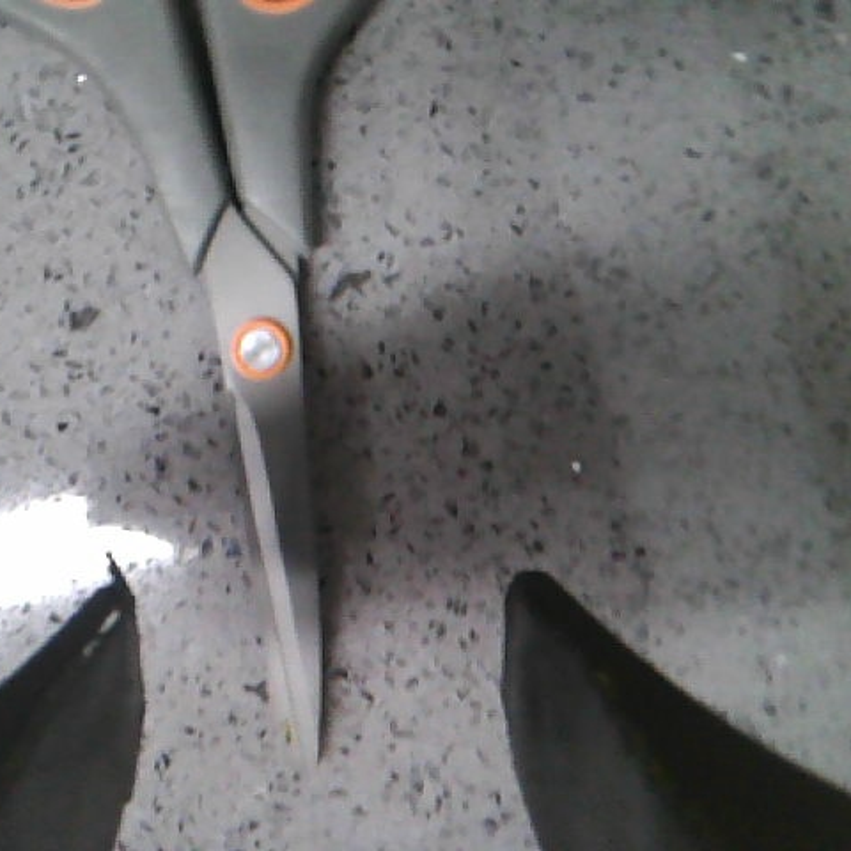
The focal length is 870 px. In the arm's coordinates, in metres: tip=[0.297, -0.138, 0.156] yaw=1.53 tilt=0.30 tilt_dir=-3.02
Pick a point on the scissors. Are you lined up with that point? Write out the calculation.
Scissors: pixel (210, 80)
Going straight down, the gripper lands at: (334, 557)
Gap right in the picture ≈ -0.019 m
Gap up in the picture ≈ 0.086 m
Picture right, in the arm's axes = (cos(yaw), sin(yaw)) = (cos(1.53), sin(1.53)) = (0.041, 0.999)
Picture up, in the arm's axes = (-sin(yaw), cos(yaw)) = (-0.999, 0.041)
Move = gap right * picture right + gap up * picture up = -0.019 * (0.041, 0.999) + 0.086 * (-0.999, 0.041) = (-0.087, -0.015) m
Goal = tip + move = (0.297, -0.138) + (-0.087, -0.015) = (0.210, -0.153) m
Distance to move = sqrt((-0.087)^2 + (-0.015)^2) = 0.088 m
Lined up (within 0.02 m)? 0.088 >= 0.02, so no
